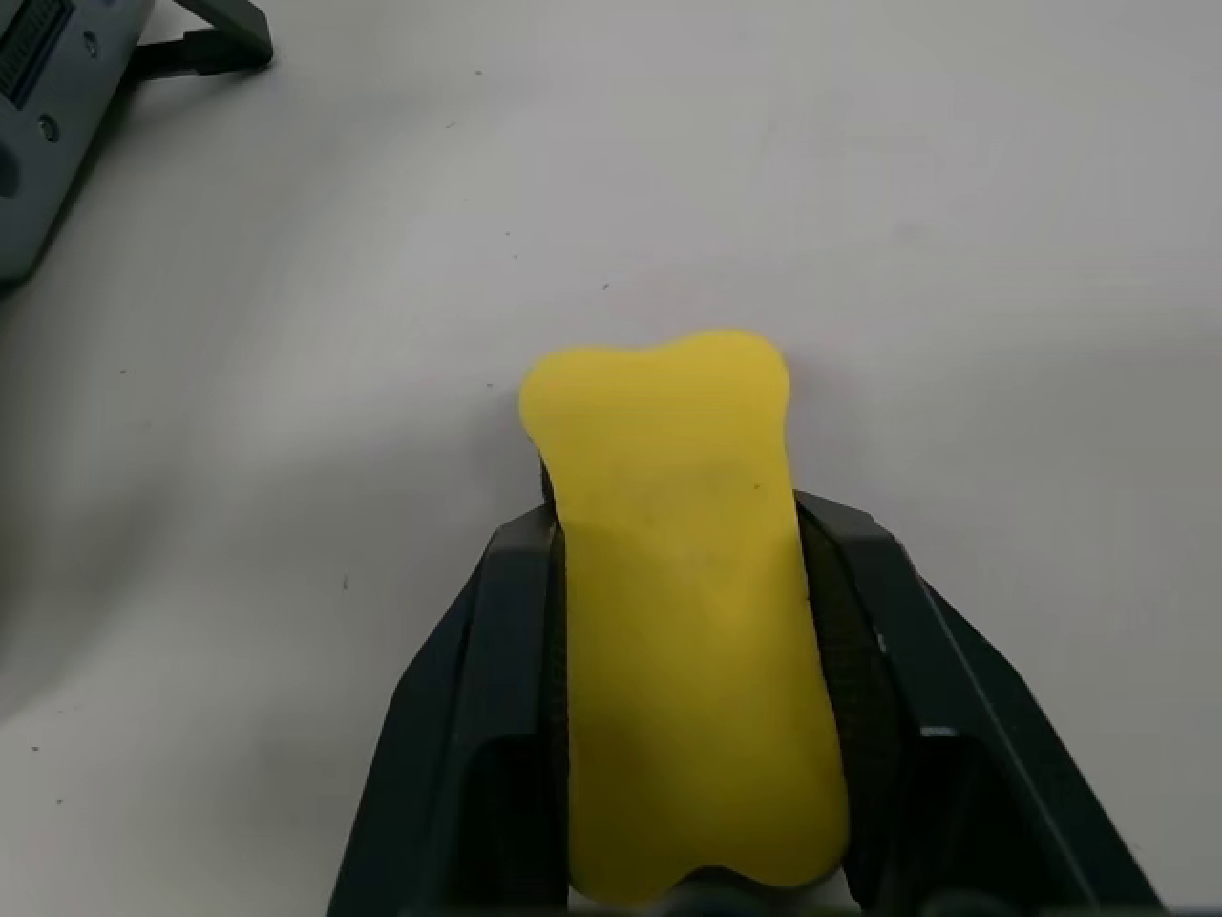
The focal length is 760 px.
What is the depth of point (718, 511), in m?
0.091
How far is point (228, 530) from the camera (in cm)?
11.8
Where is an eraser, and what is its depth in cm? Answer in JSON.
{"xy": [680, 631], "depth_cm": 8.4}
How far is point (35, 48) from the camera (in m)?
0.148
